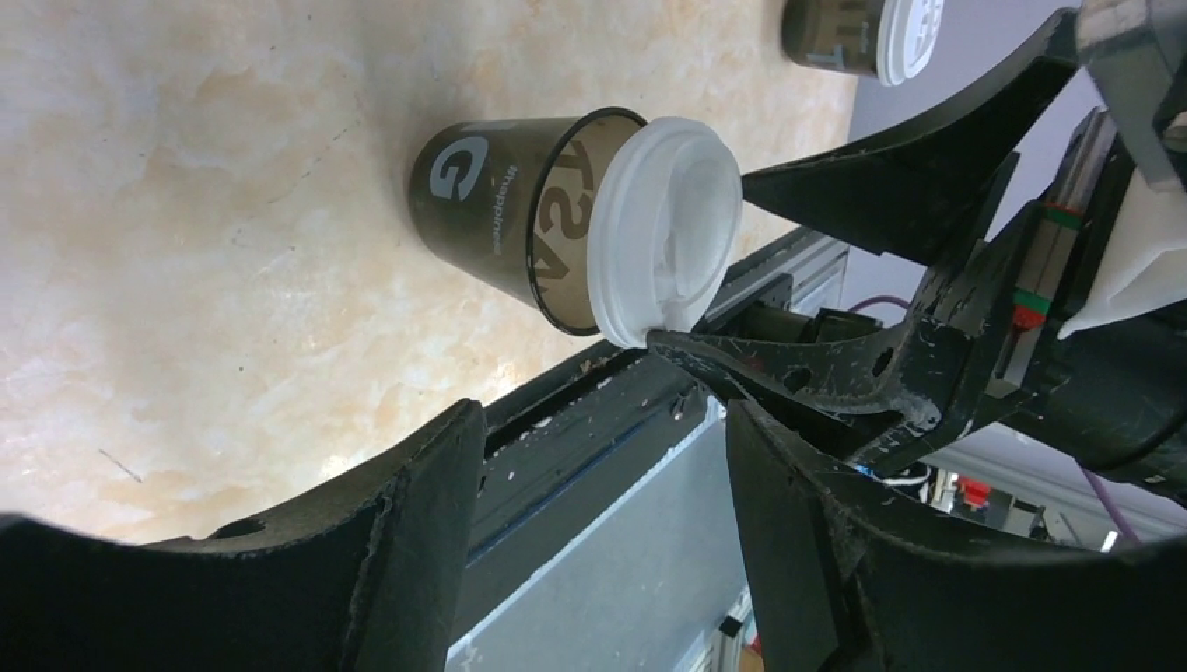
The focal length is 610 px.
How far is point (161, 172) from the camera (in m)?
0.20
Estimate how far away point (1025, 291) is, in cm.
12.4
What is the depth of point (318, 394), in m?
0.26
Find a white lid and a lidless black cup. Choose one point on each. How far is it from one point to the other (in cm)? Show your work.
White lid: pixel (665, 220), depth: about 20.7 cm
Lidless black cup: pixel (508, 175), depth: about 21.5 cm
Difference across the image: about 5.8 cm
Depth difference = 21.5 - 20.7 = 0.8 cm
Distance = sqrt(difference across the image^2 + depth difference^2) = sqrt(5.8^2 + 0.8^2) = 5.9 cm
